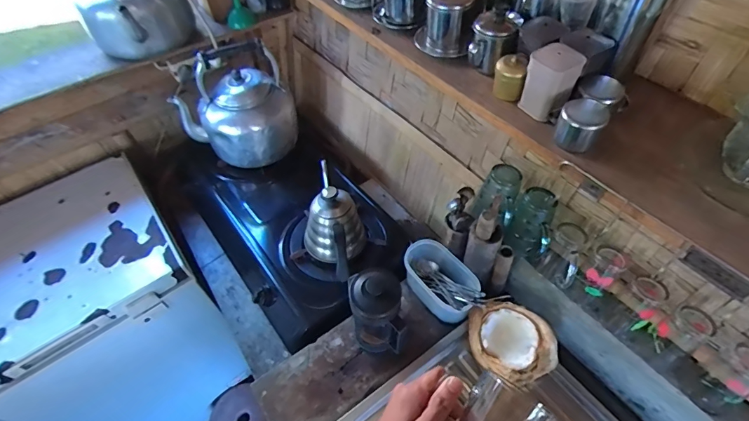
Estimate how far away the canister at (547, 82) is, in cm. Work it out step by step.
Endpoints: (565, 44), (529, 115)
Actual span ≈ 9.8 cm
Span in pixels = √((565 - 529)² + (115 - 44)²) = 80 px
Focal length ≈ 390 px
Distance from the camera = focal length · actual span / span in pixels = 390 · 9.8 / 80 = 47.8 cm
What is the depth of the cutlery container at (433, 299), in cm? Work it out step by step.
Endpoints: (407, 247), (469, 309)
Actual span ≈ 18.0 cm
Span in pixels = √((469 - 407)² + (309 - 247)²) = 88 px
Distance from the camera = focal length · actual span / span in pixels = 390 · 18.0 / 88 = 79.8 cm
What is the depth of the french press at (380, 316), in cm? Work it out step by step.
Endpoints: (371, 268), (381, 352)
Actual span ≈ 15.3 cm
Span in pixels = √((381 - 371)² + (352 - 268)²) = 85 px
Distance from the camera = focal length · actual span / span in pixels = 390 · 15.3 / 85 = 70.2 cm
